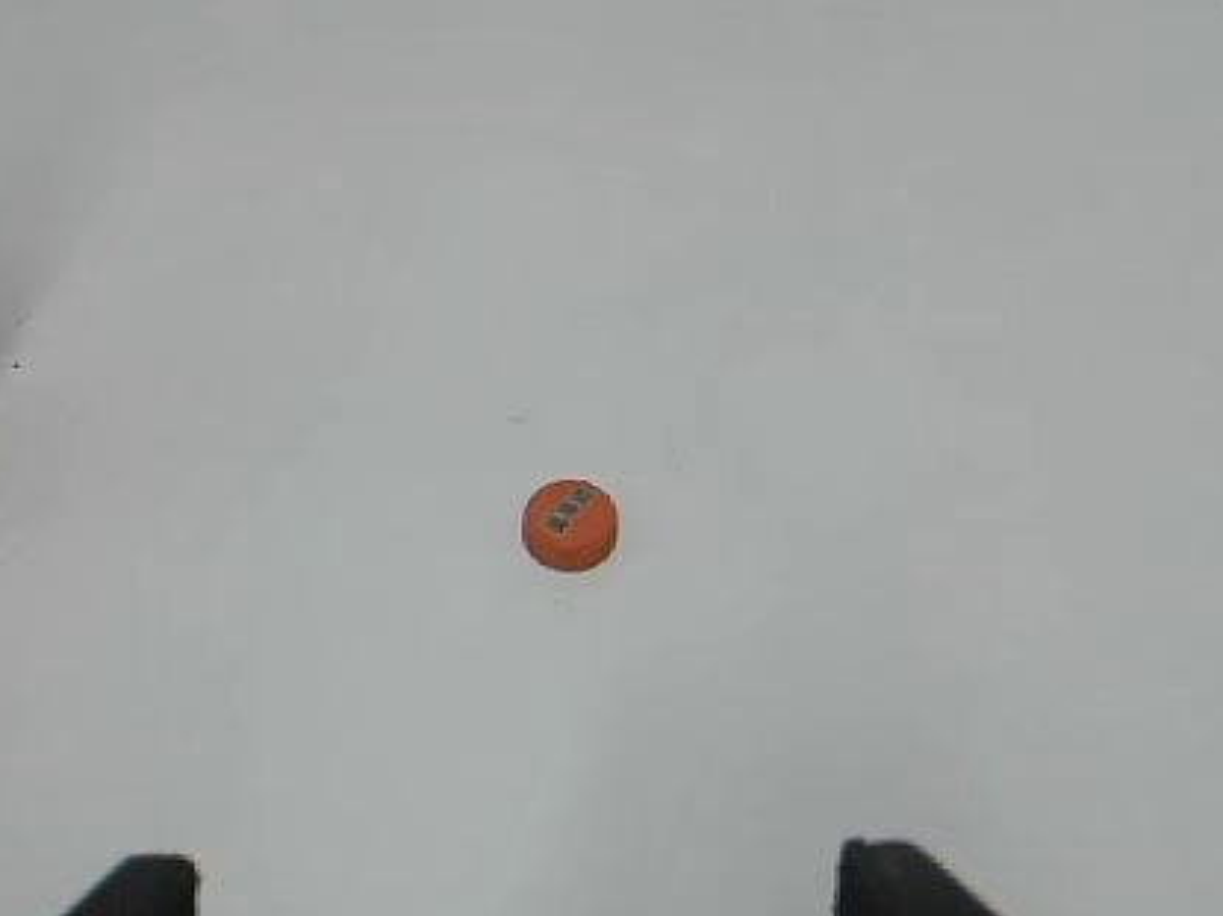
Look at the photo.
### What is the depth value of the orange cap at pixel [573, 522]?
42.1 centimetres

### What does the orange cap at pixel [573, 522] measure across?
2.8 centimetres

